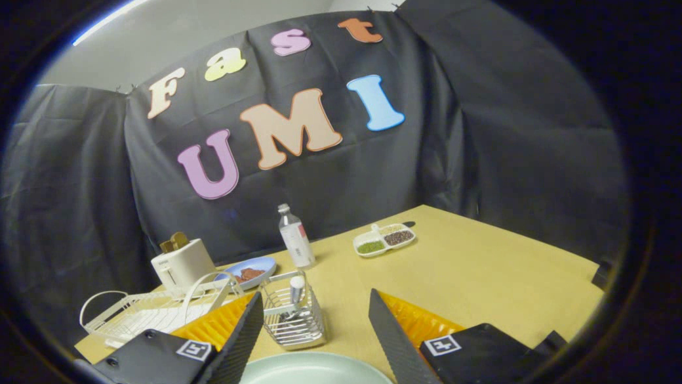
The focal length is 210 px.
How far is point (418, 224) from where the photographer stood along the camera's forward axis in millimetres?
612

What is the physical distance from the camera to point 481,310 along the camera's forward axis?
20.1 cm

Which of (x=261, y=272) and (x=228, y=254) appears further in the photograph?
(x=228, y=254)

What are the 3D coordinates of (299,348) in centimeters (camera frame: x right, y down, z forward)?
(-5.0, 23.6, 20.8)

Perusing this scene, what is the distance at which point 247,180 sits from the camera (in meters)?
0.824

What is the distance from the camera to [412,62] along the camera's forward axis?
2.463 ft

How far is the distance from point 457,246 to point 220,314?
458 mm

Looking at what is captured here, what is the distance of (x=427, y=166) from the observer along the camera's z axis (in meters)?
0.797

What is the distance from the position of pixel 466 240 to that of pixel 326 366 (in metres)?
0.410

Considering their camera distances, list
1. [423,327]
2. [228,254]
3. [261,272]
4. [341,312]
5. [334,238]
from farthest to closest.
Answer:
[228,254] > [334,238] > [261,272] > [341,312] > [423,327]

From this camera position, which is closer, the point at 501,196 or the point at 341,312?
the point at 341,312

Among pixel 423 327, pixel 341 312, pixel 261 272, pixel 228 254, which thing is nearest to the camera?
pixel 423 327

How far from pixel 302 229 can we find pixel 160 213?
2.678 ft

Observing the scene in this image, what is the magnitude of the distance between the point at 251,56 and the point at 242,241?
3.465 feet

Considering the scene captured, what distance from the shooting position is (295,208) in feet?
2.764

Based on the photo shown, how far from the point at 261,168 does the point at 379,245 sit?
586 millimetres

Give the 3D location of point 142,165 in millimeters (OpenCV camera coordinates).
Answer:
(-1006, -196, 745)

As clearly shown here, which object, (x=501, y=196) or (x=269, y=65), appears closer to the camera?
(x=501, y=196)

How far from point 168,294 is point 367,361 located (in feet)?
1.846

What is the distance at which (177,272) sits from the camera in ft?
1.321

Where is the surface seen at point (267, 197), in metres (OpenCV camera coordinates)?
(-0.298, 0.021, 0.834)

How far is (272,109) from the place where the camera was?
2.658 ft

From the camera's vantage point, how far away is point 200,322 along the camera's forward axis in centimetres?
7.5
